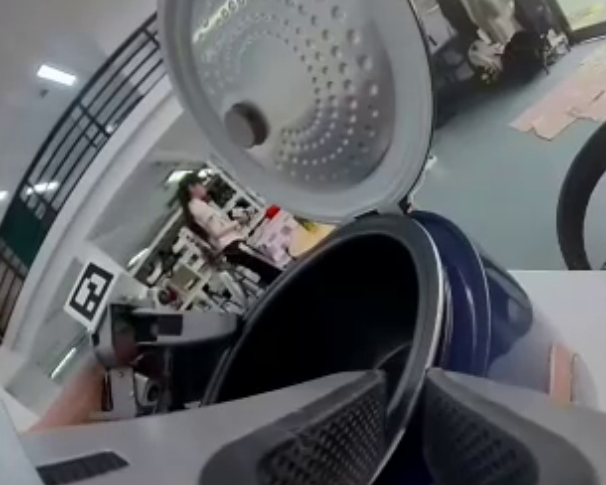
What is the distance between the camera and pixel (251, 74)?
Roughly 241 millimetres.

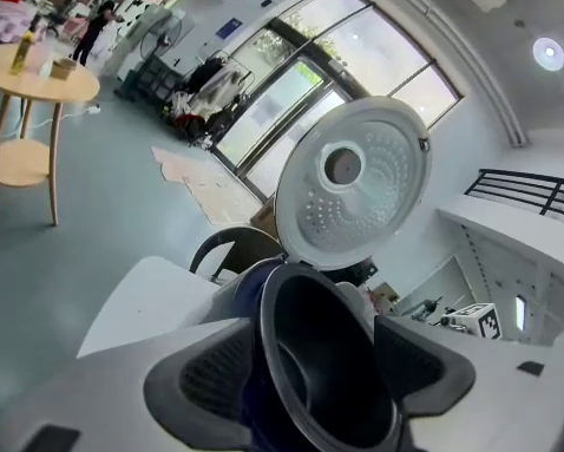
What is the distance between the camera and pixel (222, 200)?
Roughly 2426 millimetres.

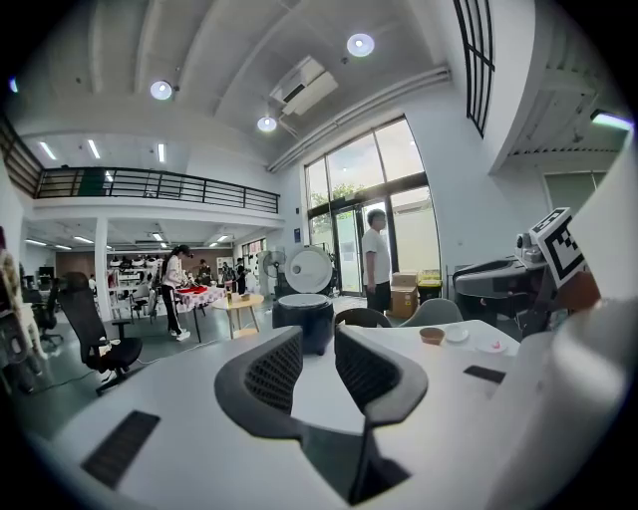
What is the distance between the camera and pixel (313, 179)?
Roughly 5091 millimetres.

